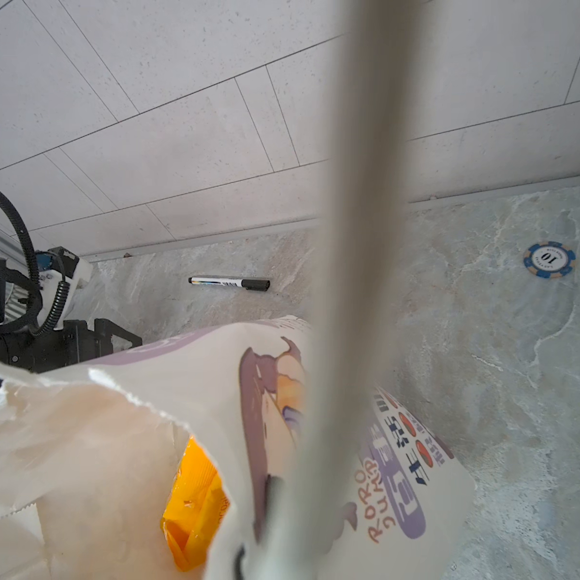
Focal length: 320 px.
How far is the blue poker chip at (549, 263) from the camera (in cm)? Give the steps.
Physical size ~ 3.9 cm
Edges: (549, 240), (549, 278)
Size in pixels = 278 - 240 = 38 px
Depth = focal length * physical size / size in pixels = 320 * 3.9 / 38 = 32.8 cm
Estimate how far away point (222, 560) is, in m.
0.065
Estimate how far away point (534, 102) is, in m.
0.320
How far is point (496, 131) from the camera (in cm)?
35.0
